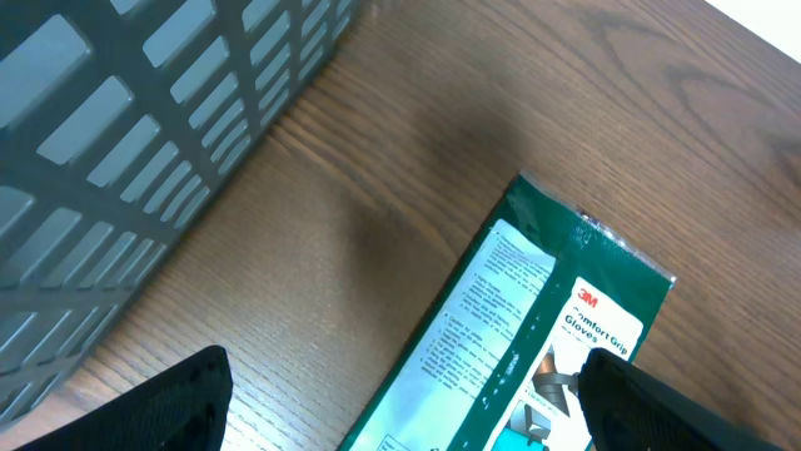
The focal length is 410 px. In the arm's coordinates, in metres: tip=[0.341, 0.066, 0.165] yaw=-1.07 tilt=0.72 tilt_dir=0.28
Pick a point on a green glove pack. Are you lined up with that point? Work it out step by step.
Green glove pack: at (552, 293)
Going straight down, the gripper lands at: (349, 343)
Error right in the image ~ 0.136 m
Error up in the image ~ 0.035 m
Image right, in the arm's axes = (cos(yaw), sin(yaw)) = (cos(-1.07), sin(-1.07)) = (0.480, -0.877)
Image up, in the arm's axes = (-sin(yaw), cos(yaw)) = (0.877, 0.480)
Move = error right * image right + error up * image up = 0.136 * (0.480, -0.877) + 0.035 * (0.877, 0.480) = (0.096, -0.102) m
Goal = tip + move = (0.341, 0.066) + (0.096, -0.102) = (0.437, -0.036) m
Length of the move = sqrt(0.096**2 + (-0.102)**2) = 0.140 m
Lined up (within 0.02 m)? 0.140 >= 0.02, so no
